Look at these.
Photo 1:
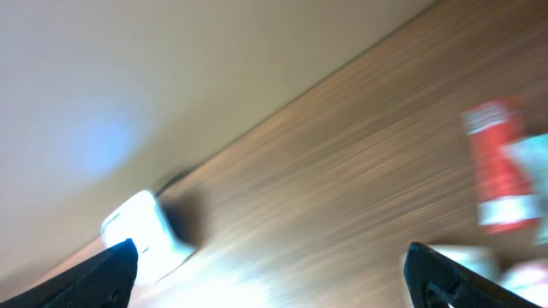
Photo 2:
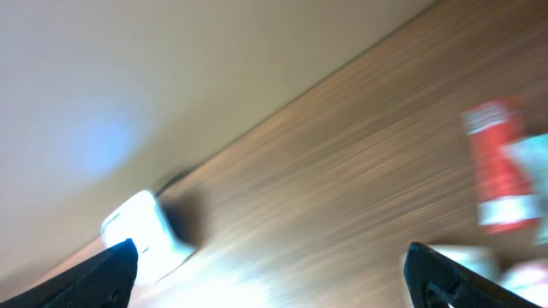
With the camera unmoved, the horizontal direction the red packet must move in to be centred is left.
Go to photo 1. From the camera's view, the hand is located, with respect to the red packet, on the left.
